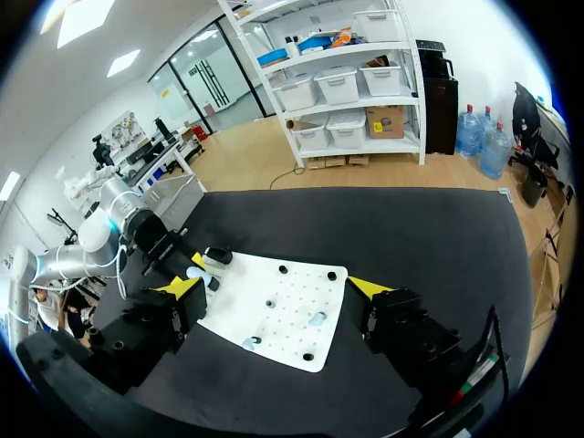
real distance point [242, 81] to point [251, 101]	0.47 meters
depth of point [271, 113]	3.42 meters
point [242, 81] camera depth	3.01 meters
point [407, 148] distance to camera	1.25 meters
